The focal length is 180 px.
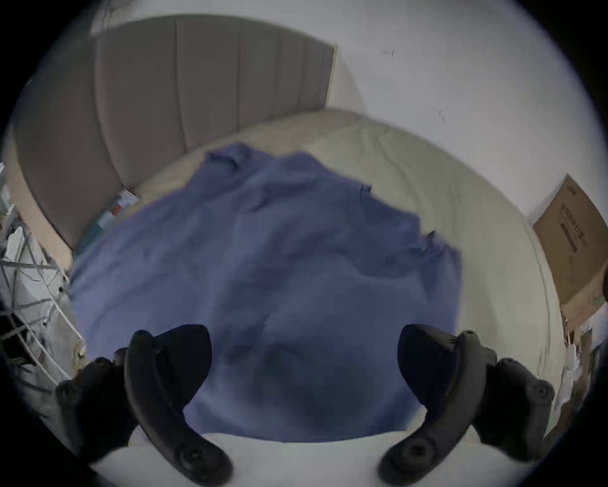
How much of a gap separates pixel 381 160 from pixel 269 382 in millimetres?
429

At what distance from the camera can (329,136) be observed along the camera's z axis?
41.0 centimetres

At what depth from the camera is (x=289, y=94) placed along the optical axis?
0.473 meters

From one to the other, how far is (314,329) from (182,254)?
0.151 meters

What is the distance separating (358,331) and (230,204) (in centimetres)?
19.5

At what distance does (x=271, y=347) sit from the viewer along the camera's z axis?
0.405ft

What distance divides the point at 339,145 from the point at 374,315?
374 millimetres

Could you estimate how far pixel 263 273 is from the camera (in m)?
0.159

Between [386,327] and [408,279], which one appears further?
[408,279]

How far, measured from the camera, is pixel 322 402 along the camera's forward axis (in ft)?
0.324

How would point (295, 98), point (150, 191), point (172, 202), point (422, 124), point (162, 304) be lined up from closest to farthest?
point (162, 304) < point (172, 202) < point (150, 191) < point (295, 98) < point (422, 124)

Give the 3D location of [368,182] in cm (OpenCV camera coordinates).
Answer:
(10.9, -10.6, 28.3)

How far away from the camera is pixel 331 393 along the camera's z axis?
0.103m

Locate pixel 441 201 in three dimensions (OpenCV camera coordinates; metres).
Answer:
(0.278, -0.086, 0.290)

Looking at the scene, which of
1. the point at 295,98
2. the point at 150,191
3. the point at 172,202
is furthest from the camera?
the point at 295,98

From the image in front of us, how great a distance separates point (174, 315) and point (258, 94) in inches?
21.25

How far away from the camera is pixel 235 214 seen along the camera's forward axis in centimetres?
19.5

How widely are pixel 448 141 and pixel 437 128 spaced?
3.35 inches

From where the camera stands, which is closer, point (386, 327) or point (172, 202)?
point (386, 327)

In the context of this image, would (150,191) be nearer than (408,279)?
No

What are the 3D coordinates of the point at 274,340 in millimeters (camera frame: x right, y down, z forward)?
(-23, 75, 127)

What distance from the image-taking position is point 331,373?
11.4 centimetres

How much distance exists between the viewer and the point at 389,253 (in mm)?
189
